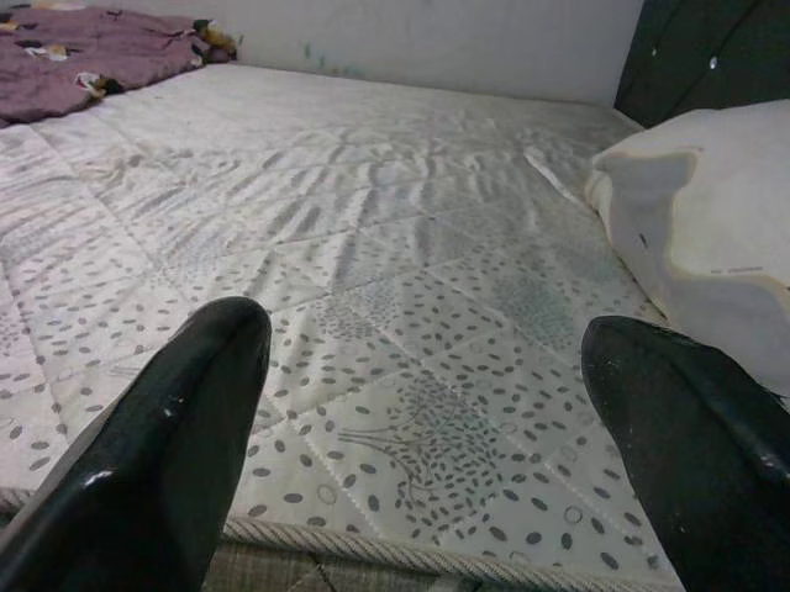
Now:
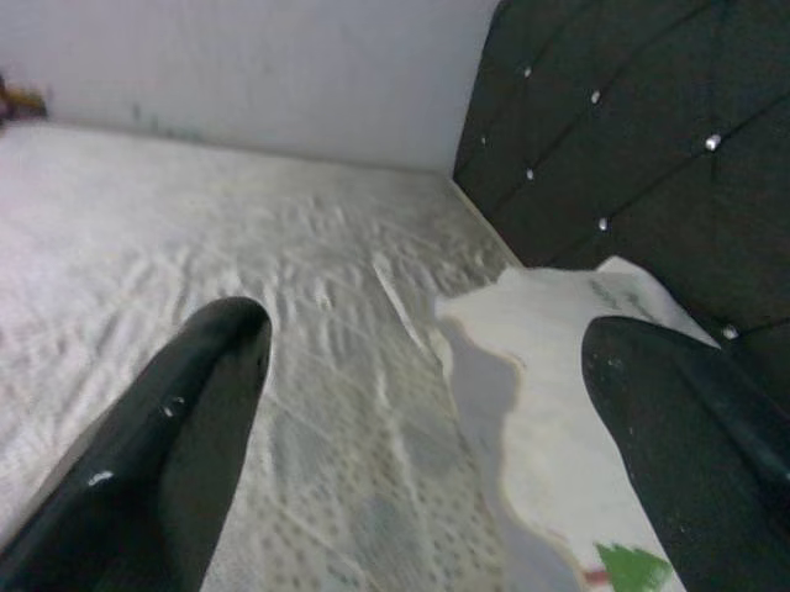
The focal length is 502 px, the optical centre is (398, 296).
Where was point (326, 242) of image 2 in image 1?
[476, 136]
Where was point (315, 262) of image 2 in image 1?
[464, 145]
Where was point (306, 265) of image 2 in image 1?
[456, 146]
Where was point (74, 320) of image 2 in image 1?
[246, 152]
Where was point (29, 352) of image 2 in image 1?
[209, 163]
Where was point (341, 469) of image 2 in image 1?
[486, 257]
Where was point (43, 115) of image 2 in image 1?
[234, 56]
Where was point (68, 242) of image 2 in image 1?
[246, 116]
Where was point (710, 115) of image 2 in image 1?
out of view
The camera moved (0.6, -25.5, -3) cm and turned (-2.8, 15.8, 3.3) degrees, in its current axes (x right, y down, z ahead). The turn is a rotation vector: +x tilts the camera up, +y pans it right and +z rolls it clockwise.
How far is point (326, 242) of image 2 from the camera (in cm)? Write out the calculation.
Match in image 1: (476, 136)
Lens distortion: small
Corrected for the turn = (476, 136) rotated by (2.8, -15.8, -3.3) degrees = (327, 108)
Disparity in y = 108 − 242 = -134 px
Pixels from centre = 108 − 296 = -188 px
Depth = (focal length × move down − pixels from centre × move ahead) ÷ disparity = (502 × (-25.5) − (-188) × (-3)) ÷ (-134) = (-12801 − 564) ÷ (-134) = -13365 ÷ (-134) = 99.7 cm
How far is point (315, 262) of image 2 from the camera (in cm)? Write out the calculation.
Match in image 1: (464, 145)
Lens distortion: small
Corrected for the turn = (464, 145) rotated by (2.8, -15.8, -3.3) degrees = (315, 117)
Disparity in y = 117 − 262 = -145 px
Pixels from centre = 117 − 296 = -179 px
Depth = (focal length × move down − pixels from centre × move ahead) ÷ disparity = (502 × (-25.5) − (-179) × (-3)) ÷ (-145) = (-12801 − 537) ÷ (-145) = -13338 ÷ (-145) = 92.0 cm
